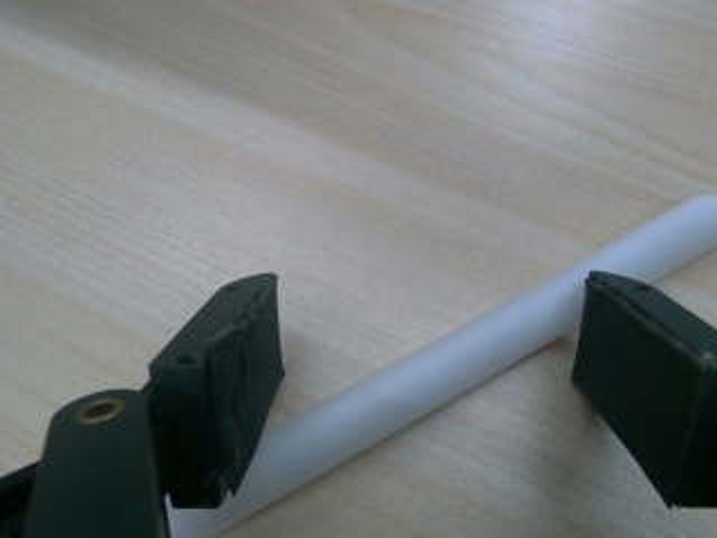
Of the two, the tube at pixel (471, 346) and the surface at (59, 68), the farther is the surface at (59, 68).
Of the surface at (547, 382) and the surface at (234, 362), the camera is closer to the surface at (234, 362).
The distance of the surface at (59, 68) from the tube at pixel (471, 346) is about 14.7 cm.
Out of the surface at (382, 254) and the surface at (267, 386), the one further from the camera is the surface at (382, 254).
The surface at (547, 382) lies at a distance from the surface at (209, 245) of about 8.6 cm.
The depth of the surface at (361, 375) is 10.6 cm.
By my estimate, the surface at (209, 245) is 12.2 cm from the camera.
